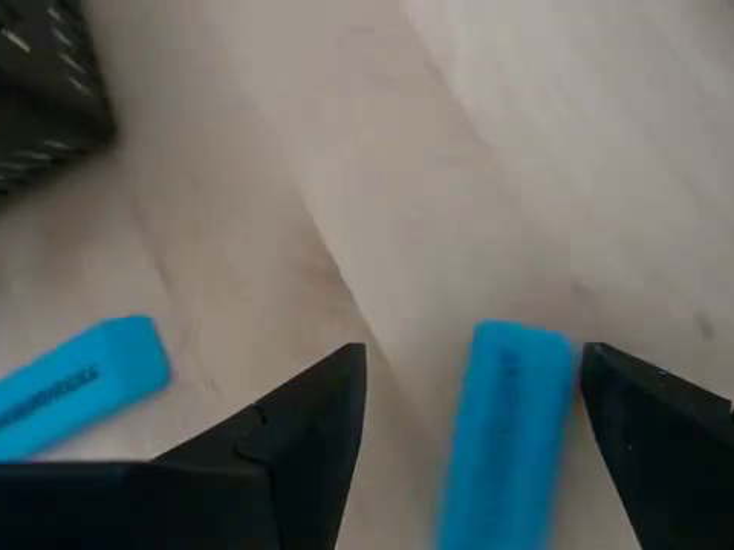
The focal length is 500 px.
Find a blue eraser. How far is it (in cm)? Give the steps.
Position in the image: (106, 368)
Edge pixels: (43, 356), (81, 428)
Size in the image = √((81 - 43)² + (428 - 356)²) = 81 px
True size ≈ 2.3 cm
Depth = focal length · true size / size in the image = 500 · 2.3 / 81 = 14.2 cm
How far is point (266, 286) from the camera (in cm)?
13.6
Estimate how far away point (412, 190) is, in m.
0.128
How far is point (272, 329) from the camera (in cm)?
13.4
